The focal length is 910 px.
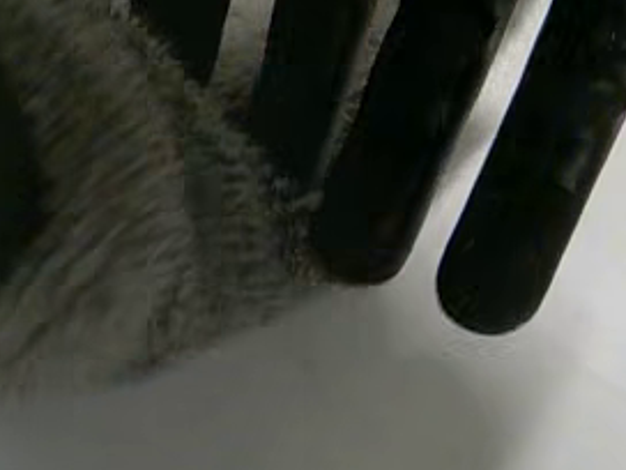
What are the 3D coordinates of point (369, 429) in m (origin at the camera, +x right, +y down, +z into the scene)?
(0.009, 0.031, 0.146)

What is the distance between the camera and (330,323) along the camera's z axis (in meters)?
0.16

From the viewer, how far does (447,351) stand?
0.17 metres

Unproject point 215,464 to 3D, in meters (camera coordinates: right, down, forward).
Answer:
(-0.014, 0.033, 0.128)

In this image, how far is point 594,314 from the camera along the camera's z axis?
20.6cm

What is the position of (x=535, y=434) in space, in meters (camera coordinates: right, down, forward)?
(0.039, 0.035, 0.162)

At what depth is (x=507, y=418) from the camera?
0.533ft

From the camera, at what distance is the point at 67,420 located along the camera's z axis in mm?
122

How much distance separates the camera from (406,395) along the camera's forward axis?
156 mm

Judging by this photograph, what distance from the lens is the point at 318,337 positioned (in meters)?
0.15

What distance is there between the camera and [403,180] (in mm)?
136

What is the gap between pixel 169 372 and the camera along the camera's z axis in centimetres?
13.6
